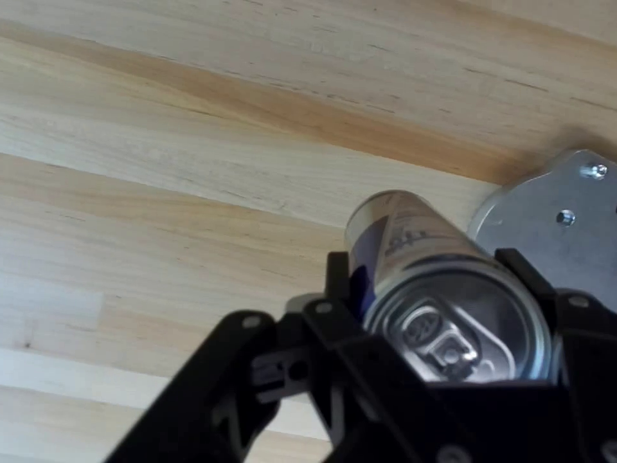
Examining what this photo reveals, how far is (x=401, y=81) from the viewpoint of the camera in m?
0.370

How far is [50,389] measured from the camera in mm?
418

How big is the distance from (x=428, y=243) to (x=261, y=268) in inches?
10.49

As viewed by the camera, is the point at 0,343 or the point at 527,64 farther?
the point at 0,343

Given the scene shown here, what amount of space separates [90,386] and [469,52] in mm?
421

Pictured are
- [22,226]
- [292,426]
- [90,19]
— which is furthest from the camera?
[292,426]

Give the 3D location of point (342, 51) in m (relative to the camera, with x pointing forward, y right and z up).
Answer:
(0.364, 0.027, 0.139)

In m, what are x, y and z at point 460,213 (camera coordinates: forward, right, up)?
(0.395, 0.130, 0.015)

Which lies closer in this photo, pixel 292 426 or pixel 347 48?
pixel 347 48

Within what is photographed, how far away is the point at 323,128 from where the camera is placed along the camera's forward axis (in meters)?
0.376

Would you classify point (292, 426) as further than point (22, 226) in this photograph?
Yes

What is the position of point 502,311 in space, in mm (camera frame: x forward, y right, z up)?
(128, 54, -22)

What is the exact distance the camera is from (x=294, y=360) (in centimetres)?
11.8

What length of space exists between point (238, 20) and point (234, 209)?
144 mm

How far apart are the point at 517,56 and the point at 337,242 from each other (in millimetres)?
207

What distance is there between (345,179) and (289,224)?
5.9cm

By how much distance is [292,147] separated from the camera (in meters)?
0.379

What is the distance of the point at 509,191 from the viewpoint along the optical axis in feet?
1.249

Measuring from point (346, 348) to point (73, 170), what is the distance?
1.137 ft

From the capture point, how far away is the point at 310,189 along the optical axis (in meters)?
0.386

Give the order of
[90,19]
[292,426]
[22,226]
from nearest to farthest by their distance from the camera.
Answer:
1. [90,19]
2. [22,226]
3. [292,426]

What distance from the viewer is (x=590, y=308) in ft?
0.392

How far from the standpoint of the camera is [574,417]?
7.7cm
